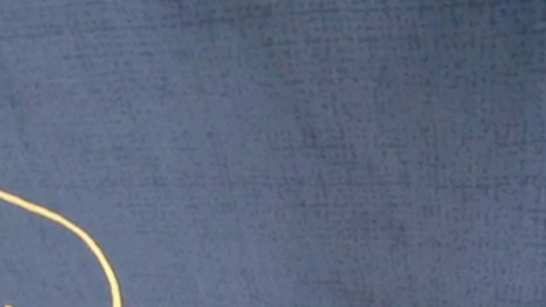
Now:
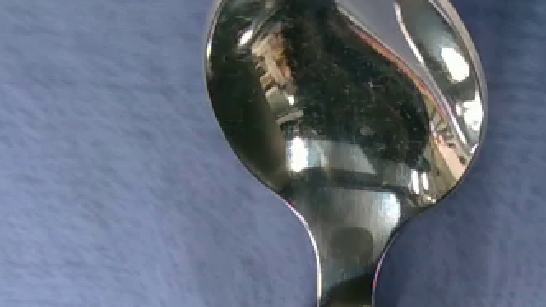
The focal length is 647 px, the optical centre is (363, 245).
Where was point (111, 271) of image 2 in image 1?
[136, 148]
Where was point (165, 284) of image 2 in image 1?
[165, 155]
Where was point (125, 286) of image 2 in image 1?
[144, 159]
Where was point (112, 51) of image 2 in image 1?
[131, 8]
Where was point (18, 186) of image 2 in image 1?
[89, 93]
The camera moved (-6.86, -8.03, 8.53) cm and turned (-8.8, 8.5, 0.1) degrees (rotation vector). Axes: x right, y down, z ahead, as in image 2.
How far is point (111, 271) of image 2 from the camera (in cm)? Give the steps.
Match in image 1: (136, 148)
Lens distortion: small
Corrected for the turn = (136, 148) rotated by (8.8, -8.5, -0.1) degrees = (10, 33)
Shift in y = 33 - 271 = -238 px
Pixels from centre = 33 - 245 = -212 px
Depth = (focal length × move down - pixels from centre × move ahead) / shift = (647 × (-8.03) - (-212) × 8.53) / (-238) = (-5195.41 - (-1808.36)) / (-238) = -3387.05 / (-238) = 14.2 cm
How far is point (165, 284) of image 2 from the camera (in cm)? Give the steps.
Match in image 1: (165, 155)
Lens distortion: small
Corrected for the turn = (165, 155) rotated by (8.8, -8.5, -0.1) degrees = (44, 42)
Shift in y = 42 - 284 = -242 px
Pixels from centre = 42 - 245 = -203 px
Depth = (focal length × move down - pixels from centre × move ahead) / shift = (647 × (-8.03) - (-203) × 8.53) / (-242) = (-5195.41 - (-1731.59)) / (-242) = -3463.82 / (-242) = 14.3 cm
